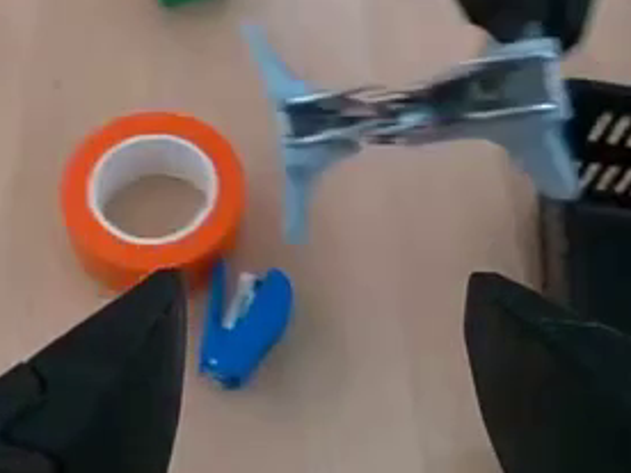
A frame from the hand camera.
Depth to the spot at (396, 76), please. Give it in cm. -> 30.6
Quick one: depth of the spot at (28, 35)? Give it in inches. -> 11.5
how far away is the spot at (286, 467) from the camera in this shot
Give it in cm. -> 23.3
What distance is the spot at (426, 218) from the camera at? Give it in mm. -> 278
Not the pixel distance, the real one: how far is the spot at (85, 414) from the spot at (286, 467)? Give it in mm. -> 178
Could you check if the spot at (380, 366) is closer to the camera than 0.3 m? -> yes
